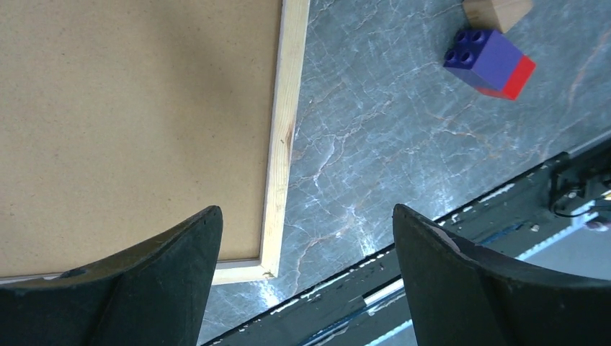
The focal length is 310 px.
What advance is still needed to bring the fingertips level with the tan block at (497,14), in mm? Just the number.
148
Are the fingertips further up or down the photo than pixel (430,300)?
Up
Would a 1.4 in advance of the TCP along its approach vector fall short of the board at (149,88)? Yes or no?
Yes
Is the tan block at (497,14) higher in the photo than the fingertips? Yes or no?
Yes
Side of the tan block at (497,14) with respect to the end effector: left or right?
right
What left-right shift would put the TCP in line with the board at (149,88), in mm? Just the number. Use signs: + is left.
+100
